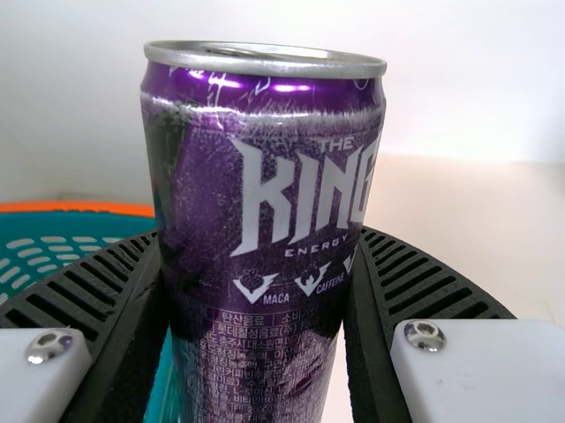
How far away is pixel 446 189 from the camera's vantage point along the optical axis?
0.442 m

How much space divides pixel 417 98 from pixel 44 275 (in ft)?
1.649

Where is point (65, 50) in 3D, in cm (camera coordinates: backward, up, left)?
(-37.2, 17.0, 23.7)

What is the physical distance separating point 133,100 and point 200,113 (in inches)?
16.08

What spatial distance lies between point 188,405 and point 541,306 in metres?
0.395

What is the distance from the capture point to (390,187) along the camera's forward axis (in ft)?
1.443

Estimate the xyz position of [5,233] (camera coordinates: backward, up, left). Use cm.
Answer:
(-36.5, -2.9, 29.6)

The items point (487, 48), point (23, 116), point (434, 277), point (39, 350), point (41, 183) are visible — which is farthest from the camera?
point (41, 183)

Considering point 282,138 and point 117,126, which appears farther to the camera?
point 117,126

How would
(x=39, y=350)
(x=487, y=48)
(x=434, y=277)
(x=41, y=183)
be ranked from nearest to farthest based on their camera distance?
1. (x=39, y=350)
2. (x=434, y=277)
3. (x=487, y=48)
4. (x=41, y=183)

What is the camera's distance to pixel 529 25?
1.071 ft

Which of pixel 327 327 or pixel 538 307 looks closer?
pixel 327 327

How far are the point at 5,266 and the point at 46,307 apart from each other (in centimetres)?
40.3

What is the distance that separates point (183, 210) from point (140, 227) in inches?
12.46

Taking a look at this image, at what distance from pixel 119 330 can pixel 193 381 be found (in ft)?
0.112

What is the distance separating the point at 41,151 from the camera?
49.8 cm

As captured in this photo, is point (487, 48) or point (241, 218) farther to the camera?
point (487, 48)

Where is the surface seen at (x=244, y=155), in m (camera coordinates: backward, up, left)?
(-0.065, 0.010, 0.007)

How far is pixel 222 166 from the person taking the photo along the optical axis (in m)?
0.067

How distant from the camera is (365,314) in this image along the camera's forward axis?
83mm

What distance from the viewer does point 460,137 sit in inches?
17.24

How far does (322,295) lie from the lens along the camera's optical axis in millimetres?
89

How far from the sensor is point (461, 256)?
0.387 m
